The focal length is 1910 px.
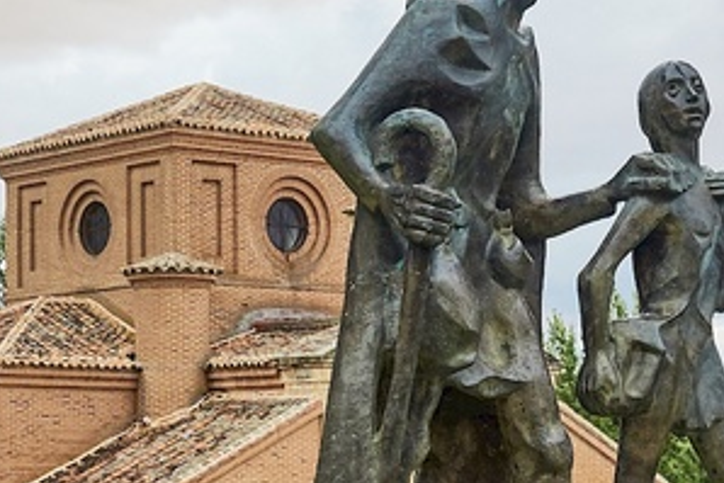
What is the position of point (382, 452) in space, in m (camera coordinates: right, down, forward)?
(0.06, 0.64, 5.72)

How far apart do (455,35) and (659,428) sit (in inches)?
56.4

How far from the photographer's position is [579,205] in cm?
624

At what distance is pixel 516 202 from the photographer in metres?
6.32

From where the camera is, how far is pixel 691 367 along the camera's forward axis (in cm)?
624

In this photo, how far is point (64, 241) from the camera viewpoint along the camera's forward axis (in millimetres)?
36589

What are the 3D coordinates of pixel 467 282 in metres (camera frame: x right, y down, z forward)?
(0.33, 0.13, 5.91)

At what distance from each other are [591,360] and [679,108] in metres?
0.90

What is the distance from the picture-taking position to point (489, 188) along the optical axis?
614 centimetres

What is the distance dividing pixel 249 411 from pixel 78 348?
12.8 feet

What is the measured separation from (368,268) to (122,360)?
26.3m

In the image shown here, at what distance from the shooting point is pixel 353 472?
18.7 feet

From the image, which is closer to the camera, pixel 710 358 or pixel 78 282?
pixel 710 358

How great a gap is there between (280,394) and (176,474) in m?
3.00

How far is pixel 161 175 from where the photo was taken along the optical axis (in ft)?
114

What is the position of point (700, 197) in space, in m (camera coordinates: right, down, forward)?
(1.12, -0.14, 6.31)

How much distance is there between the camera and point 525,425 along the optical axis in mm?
5859

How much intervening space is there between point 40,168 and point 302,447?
11125mm

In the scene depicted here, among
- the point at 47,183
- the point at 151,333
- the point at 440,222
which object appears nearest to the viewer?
the point at 440,222

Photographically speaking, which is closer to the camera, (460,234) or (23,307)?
(460,234)

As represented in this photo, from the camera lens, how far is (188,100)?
35936 mm

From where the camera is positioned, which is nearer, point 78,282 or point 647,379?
point 647,379

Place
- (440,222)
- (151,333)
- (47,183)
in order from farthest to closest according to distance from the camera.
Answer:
(47,183) > (151,333) > (440,222)
